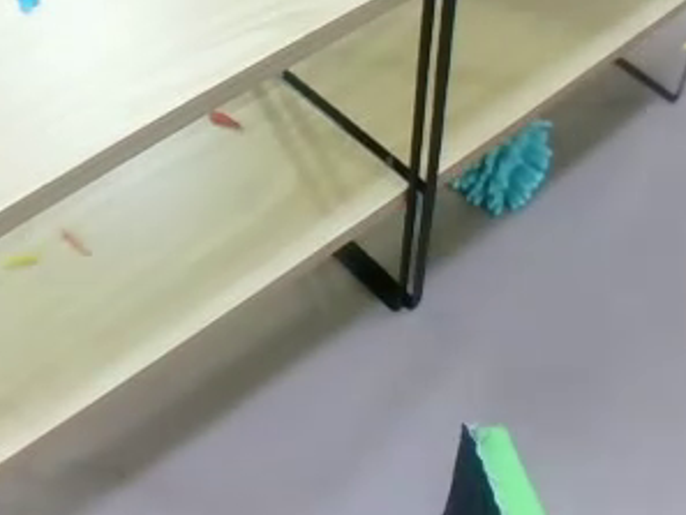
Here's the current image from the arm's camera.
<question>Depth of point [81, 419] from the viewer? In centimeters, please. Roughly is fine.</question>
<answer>It's 48 cm away.</answer>
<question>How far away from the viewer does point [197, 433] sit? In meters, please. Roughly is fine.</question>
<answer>Around 0.64 m.</answer>
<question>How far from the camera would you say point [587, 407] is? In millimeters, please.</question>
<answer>About 660 mm.</answer>
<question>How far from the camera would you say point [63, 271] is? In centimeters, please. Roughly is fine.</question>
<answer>That's 54 cm.</answer>
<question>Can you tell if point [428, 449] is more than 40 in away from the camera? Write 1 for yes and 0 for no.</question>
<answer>0</answer>
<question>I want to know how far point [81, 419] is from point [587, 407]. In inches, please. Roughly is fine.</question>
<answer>Straight line: 16 in.</answer>
